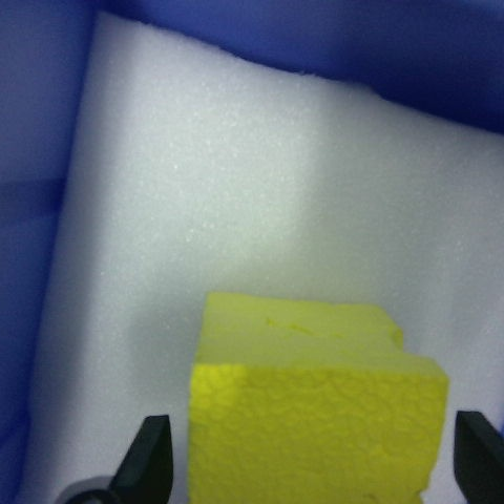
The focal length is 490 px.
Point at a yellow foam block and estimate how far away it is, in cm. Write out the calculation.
Location: (312, 408)
Endpoints: (191, 397), (444, 405)
Apparent size = sqrt((444 - 191)^2 + (405 - 397)^2) = 253 px
True size ≈ 5.7 cm
Distance from the camera = focal length * true size / apparent size = 490 * 5.7 / 253 = 11.0 cm
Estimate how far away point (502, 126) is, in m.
0.161
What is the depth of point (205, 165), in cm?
15.8
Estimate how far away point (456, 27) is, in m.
0.128
